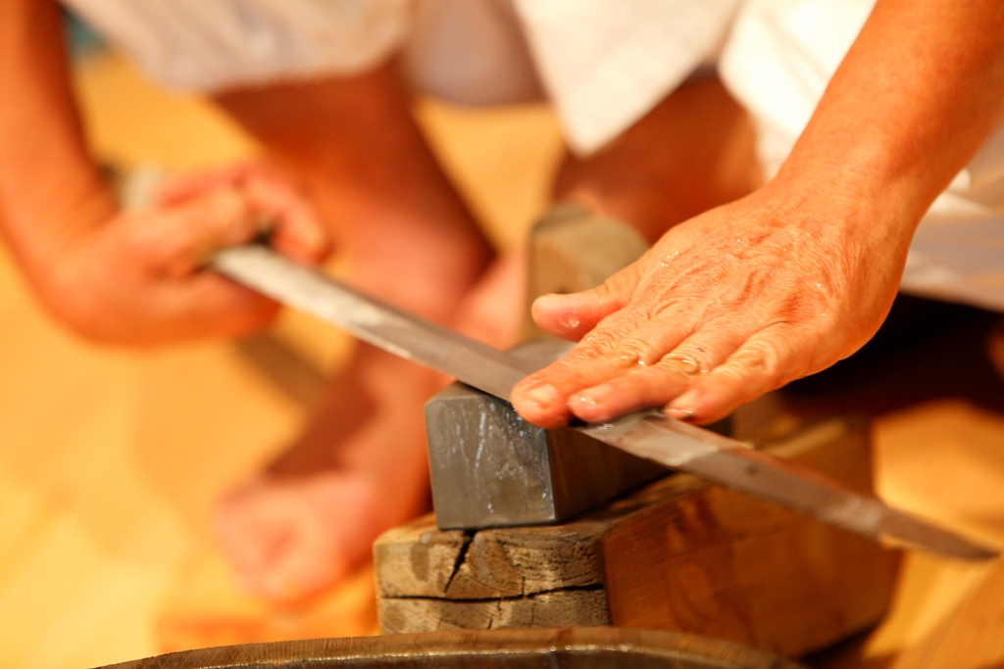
the cracked wood block at (655, 562) camera distance (cm): 66
point (166, 292) distance from lens (cm): 97
line length the cracked wood block at (655, 562) to point (679, 264) (cm): 14
point (679, 264) z-depth (cm): 64
point (166, 292) distance from point (652, 566) (cm): 45
